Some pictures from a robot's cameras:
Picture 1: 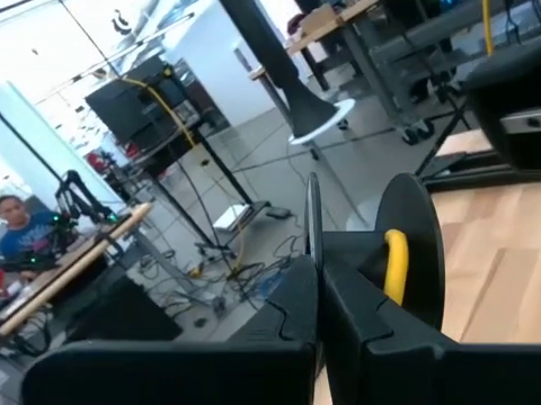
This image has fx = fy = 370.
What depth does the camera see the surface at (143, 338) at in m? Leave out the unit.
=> 2.25
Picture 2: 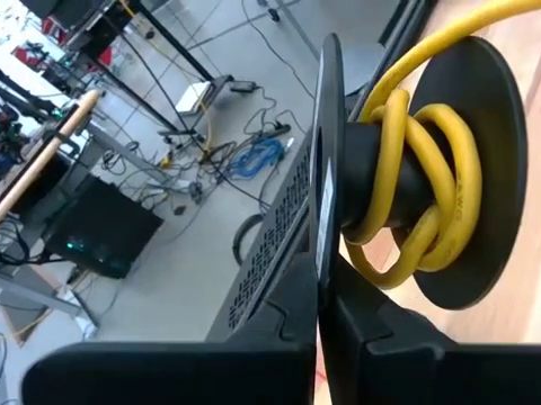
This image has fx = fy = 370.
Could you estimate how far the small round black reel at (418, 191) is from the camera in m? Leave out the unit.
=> 0.10
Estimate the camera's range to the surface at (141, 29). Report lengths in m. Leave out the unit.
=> 2.39
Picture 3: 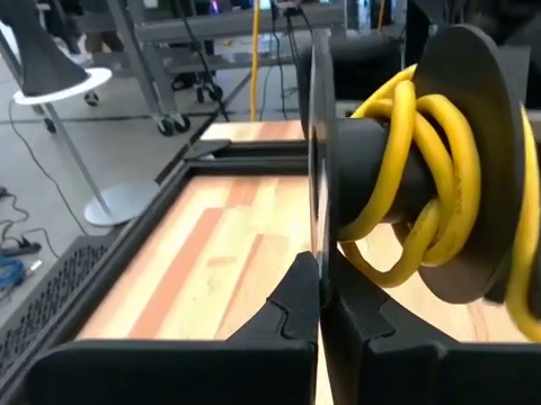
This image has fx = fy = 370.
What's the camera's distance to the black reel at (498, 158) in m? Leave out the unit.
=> 0.08
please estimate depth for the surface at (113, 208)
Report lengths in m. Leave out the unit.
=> 1.87
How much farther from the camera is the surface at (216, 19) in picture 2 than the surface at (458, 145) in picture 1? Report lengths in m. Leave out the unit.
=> 3.37
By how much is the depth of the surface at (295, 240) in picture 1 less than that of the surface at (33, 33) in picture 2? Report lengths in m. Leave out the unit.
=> 1.28
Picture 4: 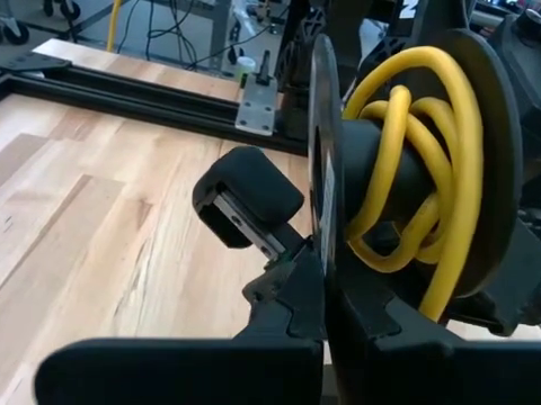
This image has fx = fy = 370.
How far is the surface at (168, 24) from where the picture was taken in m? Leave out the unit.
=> 2.22
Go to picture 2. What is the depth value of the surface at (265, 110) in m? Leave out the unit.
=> 2.29
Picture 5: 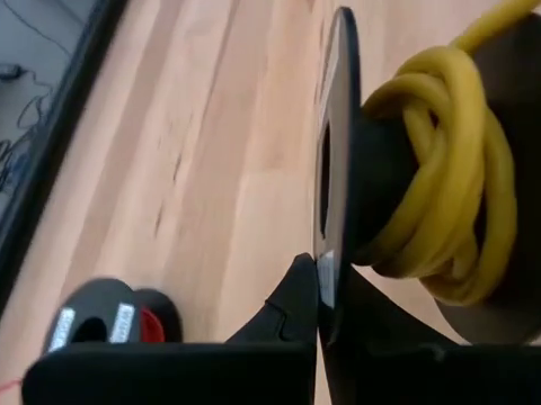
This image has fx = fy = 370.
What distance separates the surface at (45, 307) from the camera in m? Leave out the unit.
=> 0.26
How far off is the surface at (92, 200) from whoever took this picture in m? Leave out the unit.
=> 0.28
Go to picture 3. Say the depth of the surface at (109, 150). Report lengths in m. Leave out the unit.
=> 2.51
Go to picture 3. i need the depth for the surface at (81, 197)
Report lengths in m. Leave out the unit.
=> 2.08
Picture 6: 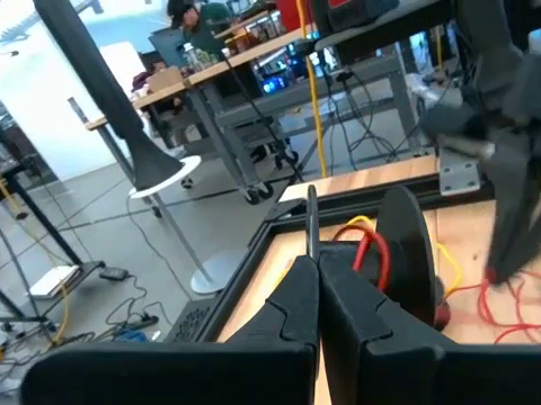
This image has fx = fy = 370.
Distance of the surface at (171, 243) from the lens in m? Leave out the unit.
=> 2.73
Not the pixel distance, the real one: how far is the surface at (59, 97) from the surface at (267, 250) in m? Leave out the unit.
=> 5.59
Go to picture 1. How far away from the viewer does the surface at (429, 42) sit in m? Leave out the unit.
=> 2.02
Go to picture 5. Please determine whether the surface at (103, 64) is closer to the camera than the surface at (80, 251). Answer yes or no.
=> no
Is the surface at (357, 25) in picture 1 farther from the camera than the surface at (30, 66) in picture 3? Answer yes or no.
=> yes
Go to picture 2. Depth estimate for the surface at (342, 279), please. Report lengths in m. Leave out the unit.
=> 0.08
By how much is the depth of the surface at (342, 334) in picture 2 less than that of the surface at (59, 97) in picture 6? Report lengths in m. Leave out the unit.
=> 5.06
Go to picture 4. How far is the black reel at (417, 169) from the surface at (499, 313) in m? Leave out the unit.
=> 0.07
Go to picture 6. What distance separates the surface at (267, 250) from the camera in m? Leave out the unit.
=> 0.61
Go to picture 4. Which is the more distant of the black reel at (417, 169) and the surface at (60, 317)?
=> surface at (60, 317)
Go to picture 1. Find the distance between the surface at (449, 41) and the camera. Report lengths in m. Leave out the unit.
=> 2.26
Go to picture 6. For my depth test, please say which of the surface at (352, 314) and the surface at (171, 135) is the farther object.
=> surface at (171, 135)
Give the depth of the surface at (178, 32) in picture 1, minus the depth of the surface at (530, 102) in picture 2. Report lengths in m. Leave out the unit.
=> 4.86
